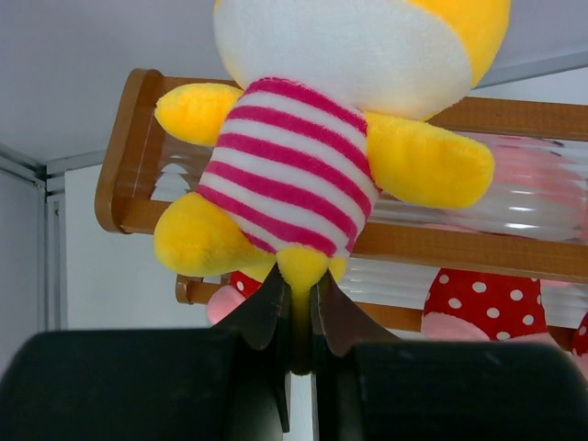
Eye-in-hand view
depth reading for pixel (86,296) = 50.3cm
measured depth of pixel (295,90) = 12.0cm
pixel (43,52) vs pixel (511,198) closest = pixel (511,198)
